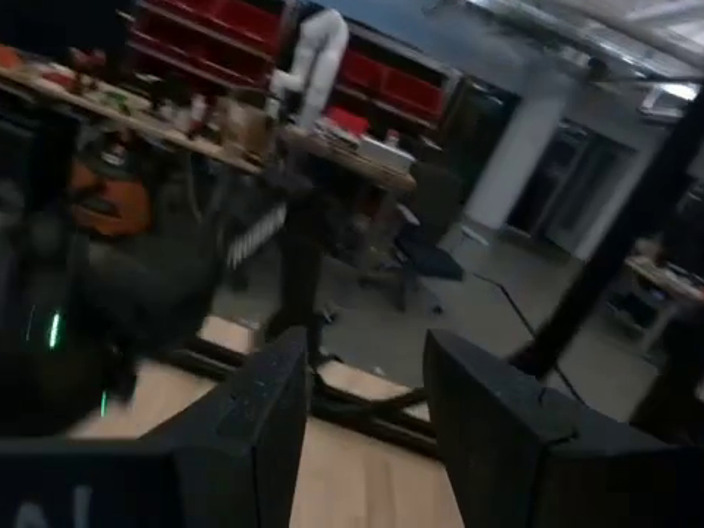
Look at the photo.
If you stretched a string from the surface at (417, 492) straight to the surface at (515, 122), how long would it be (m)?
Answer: roughly 5.13 metres
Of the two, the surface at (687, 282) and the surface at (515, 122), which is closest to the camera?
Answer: the surface at (687, 282)
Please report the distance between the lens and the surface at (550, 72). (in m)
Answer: roughly 4.99 metres
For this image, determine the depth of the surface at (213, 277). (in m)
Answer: roughly 0.31 metres
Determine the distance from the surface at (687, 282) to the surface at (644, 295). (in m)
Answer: roughly 0.44 metres
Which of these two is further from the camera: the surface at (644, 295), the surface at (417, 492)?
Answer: the surface at (644, 295)
